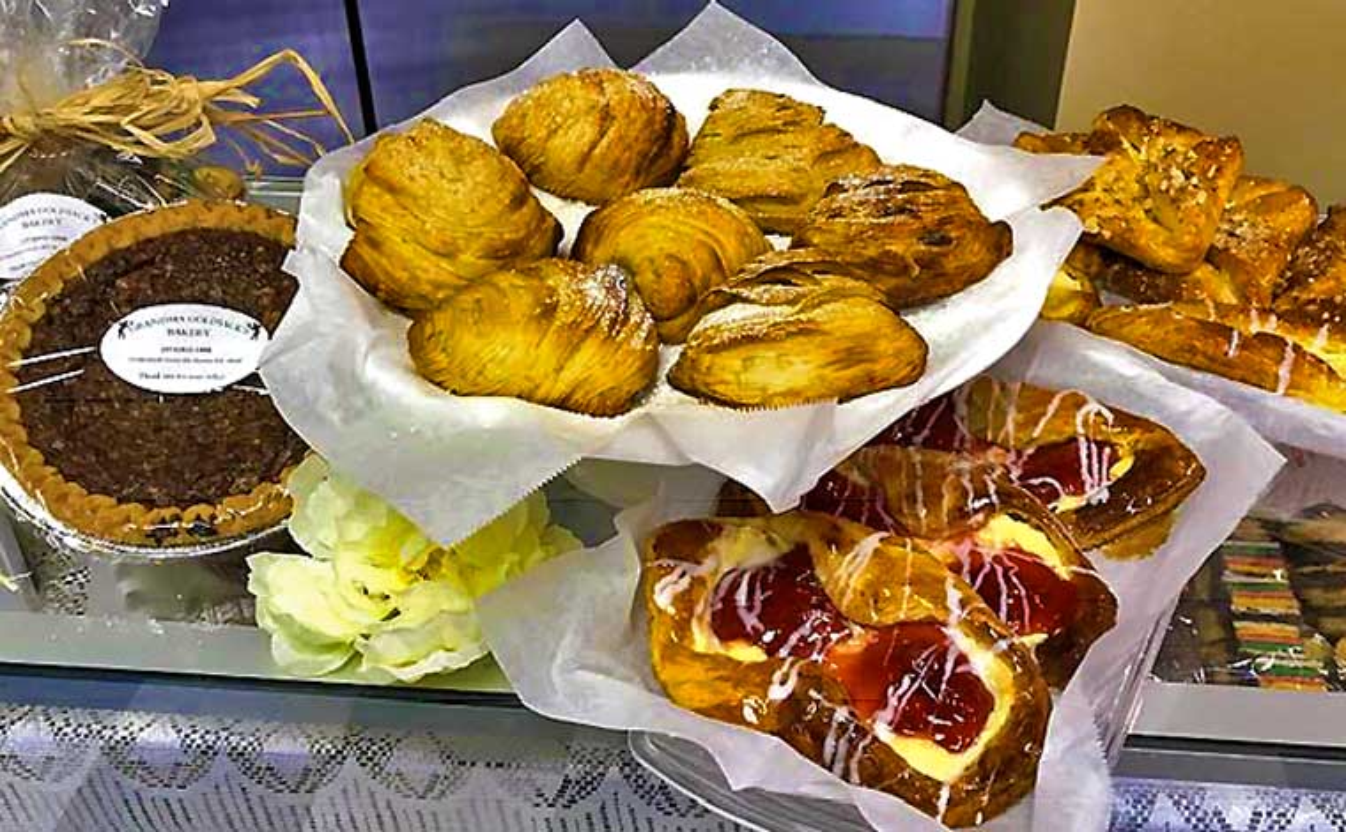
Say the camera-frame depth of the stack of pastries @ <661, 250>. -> 91.0 cm
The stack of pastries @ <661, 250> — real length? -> 25.1 cm
